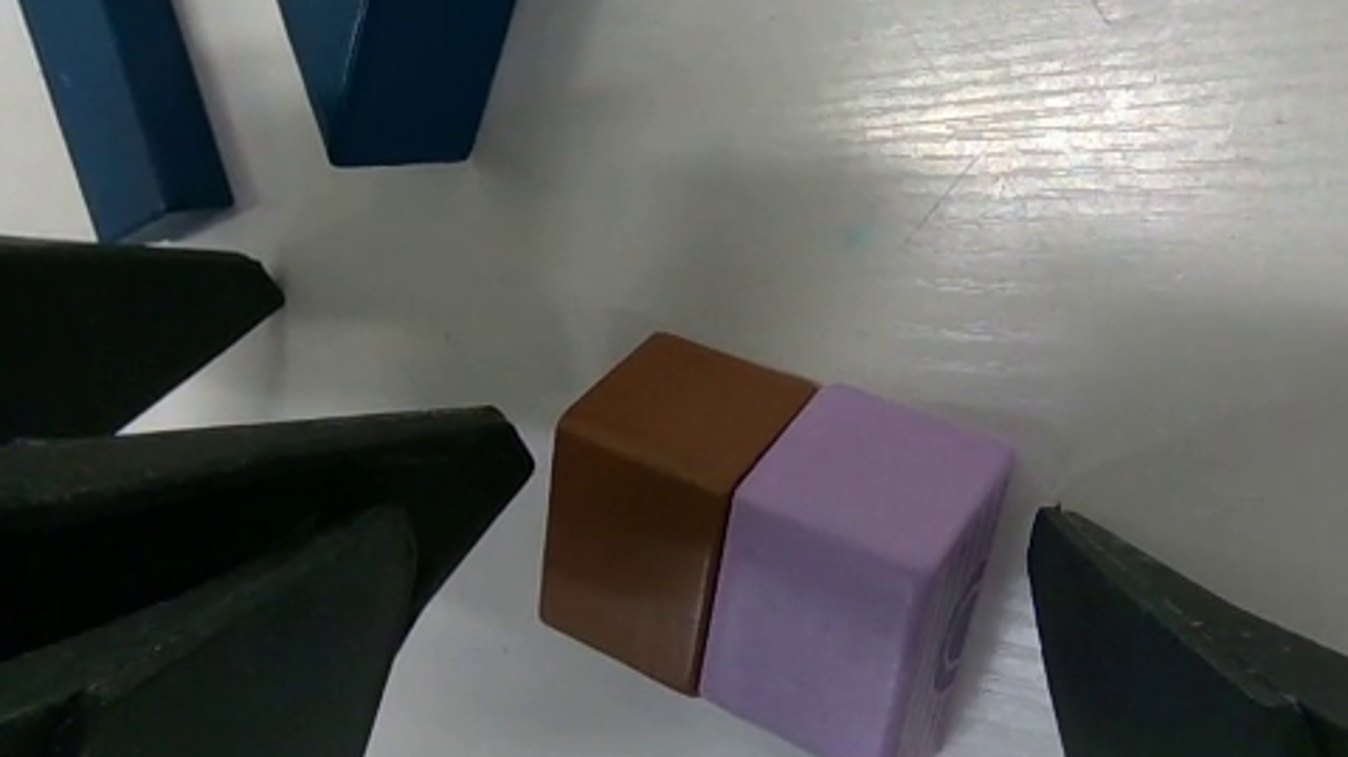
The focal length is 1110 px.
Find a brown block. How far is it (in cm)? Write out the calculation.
Position in the image: (648, 499)
Edge pixels: (593, 645), (709, 349)
Size in the image = √((709 - 593)² + (645 - 349)²) = 318 px
Physical size ≈ 4.7 cm
Depth = focal length · physical size / size in the image = 1110 · 4.7 / 318 = 16.4 cm
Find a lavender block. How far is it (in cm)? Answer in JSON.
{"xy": [842, 572], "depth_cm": 13.8}
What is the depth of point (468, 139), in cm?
18.3
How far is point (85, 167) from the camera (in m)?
0.223
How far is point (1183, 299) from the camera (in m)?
0.134
